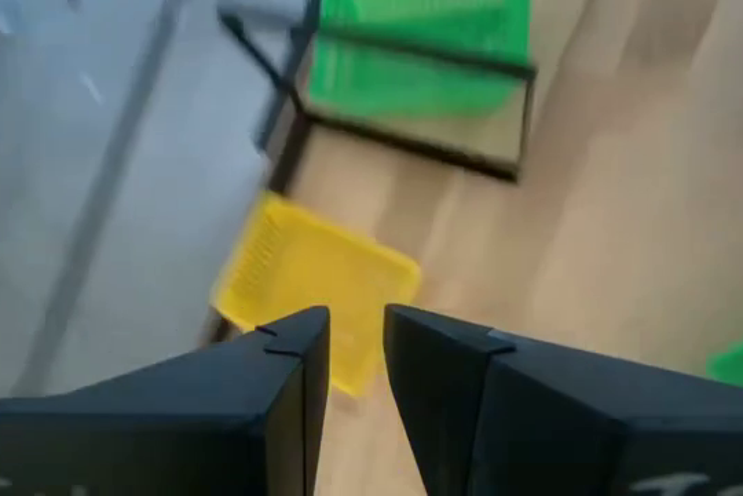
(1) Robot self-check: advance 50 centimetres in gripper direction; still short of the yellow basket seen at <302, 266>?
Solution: no
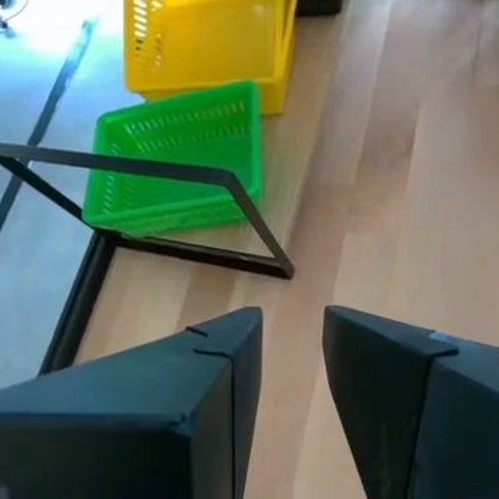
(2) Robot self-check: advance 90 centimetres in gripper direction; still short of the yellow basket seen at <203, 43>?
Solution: no
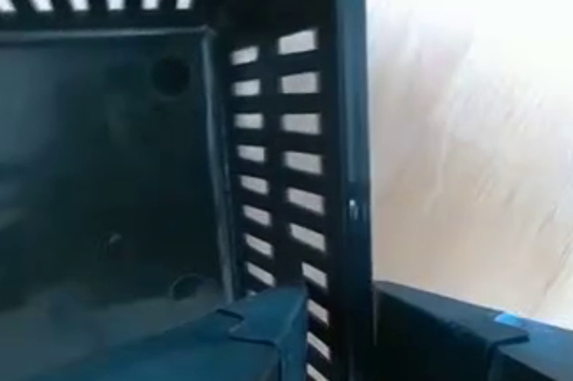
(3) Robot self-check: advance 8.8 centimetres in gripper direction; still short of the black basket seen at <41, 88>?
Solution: no
